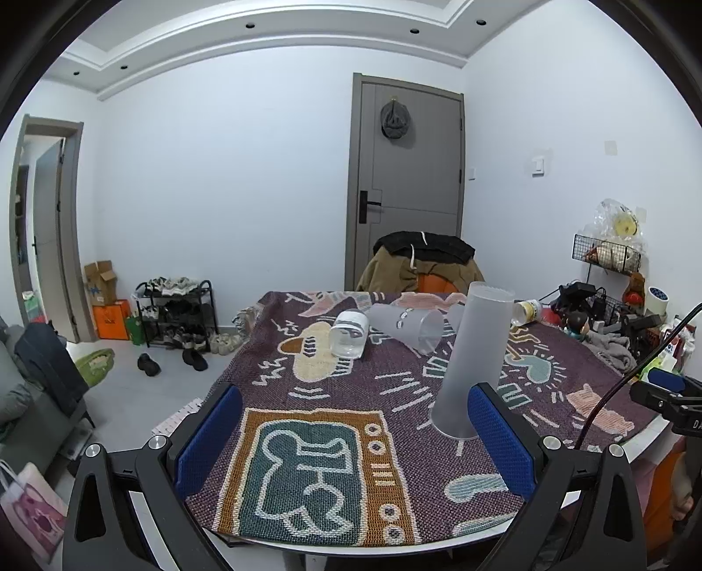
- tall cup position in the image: x=474, y=359
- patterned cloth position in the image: x=306, y=465
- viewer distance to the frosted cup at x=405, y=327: 19.2 inches
